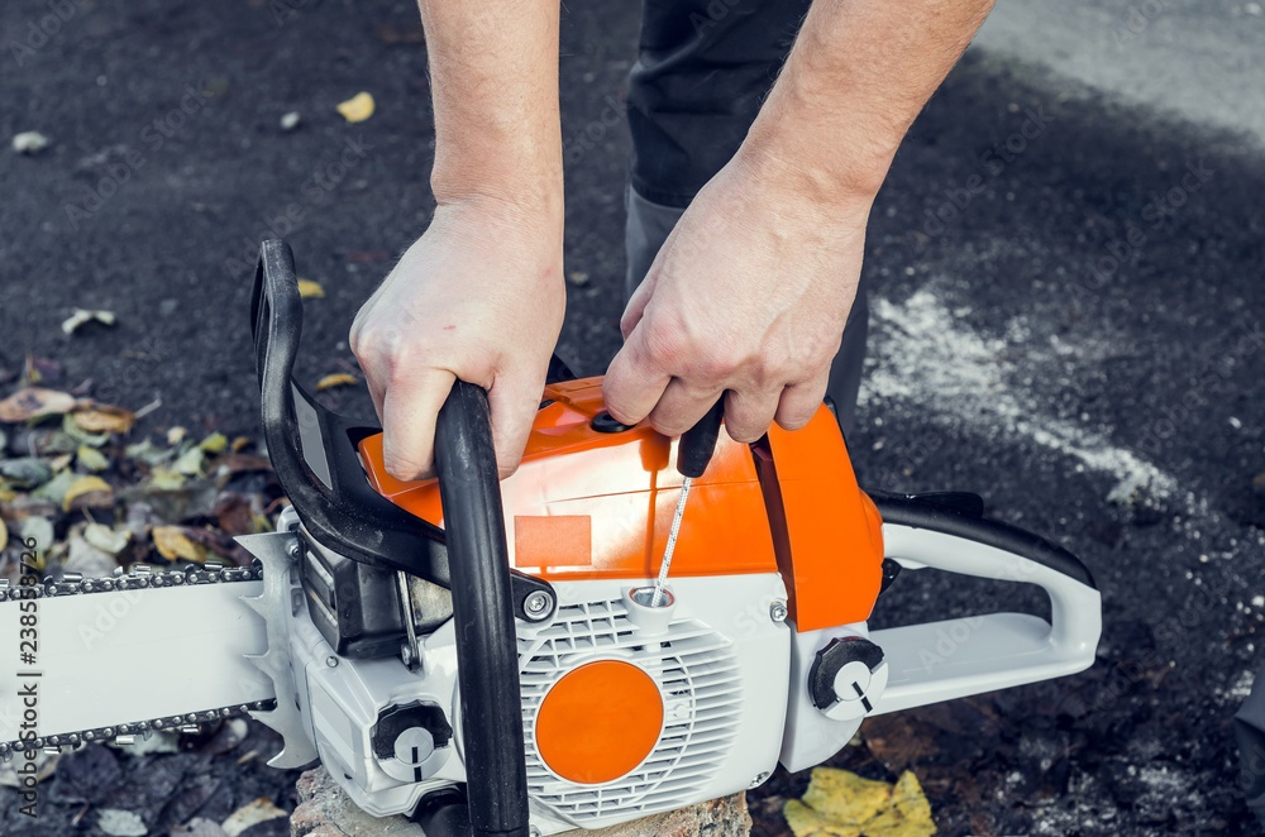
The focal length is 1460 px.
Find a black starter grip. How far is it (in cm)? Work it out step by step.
Location: (700, 441)
Edges: (683, 476), (724, 395)
Size in the image = √((724 − 683)² + (476 − 395)²) = 91 px
True size ≈ 4.3 cm
Distance = focal length × true size ÷ size in the image = 1460 × 4.3 ÷ 91 = 69.0 cm
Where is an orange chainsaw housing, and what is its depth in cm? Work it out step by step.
Location: (720, 521)
Edges: (363, 460), (879, 536)
Size in the image = √((879 − 363)² + (536 − 460)²) = 522 px
True size ≈ 25.8 cm
Distance = focal length × true size ÷ size in the image = 1460 × 25.8 ÷ 522 = 72.2 cm
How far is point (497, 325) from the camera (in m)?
0.651
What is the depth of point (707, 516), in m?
0.719
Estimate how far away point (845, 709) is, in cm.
77.0
